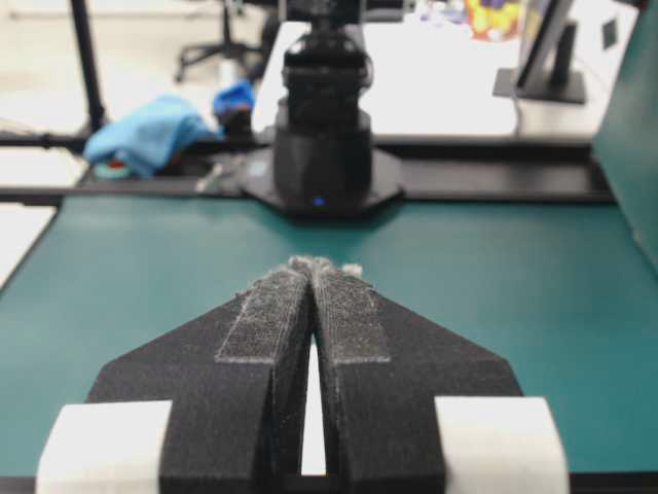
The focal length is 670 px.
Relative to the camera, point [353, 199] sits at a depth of 78.5 centimeters.
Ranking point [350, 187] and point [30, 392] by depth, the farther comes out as point [350, 187].
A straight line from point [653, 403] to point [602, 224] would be 32.0 centimeters long.
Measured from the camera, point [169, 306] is 64.3 centimeters away.
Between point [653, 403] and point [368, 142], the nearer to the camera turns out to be point [653, 403].
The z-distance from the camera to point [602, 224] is 81.5 centimeters.
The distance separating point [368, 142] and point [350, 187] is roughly 5.7 centimeters.
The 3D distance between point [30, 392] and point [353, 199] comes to 40.8 centimeters.
